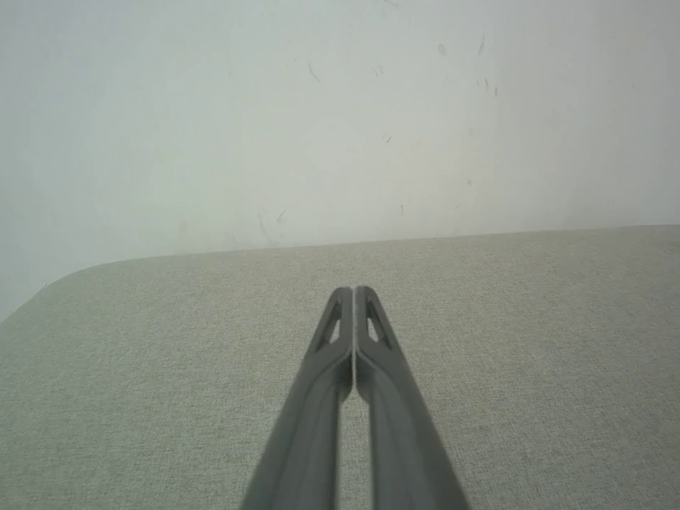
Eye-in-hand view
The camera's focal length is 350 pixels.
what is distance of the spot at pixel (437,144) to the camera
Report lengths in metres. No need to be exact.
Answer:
0.59 m
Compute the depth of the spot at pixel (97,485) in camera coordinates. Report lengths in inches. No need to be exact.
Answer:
9 in
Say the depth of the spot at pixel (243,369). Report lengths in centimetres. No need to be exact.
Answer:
29 cm
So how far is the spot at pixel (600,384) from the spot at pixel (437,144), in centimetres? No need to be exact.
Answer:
45 cm
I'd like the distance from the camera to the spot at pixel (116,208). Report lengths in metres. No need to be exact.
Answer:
0.63 m
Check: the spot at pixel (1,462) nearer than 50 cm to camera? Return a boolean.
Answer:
true
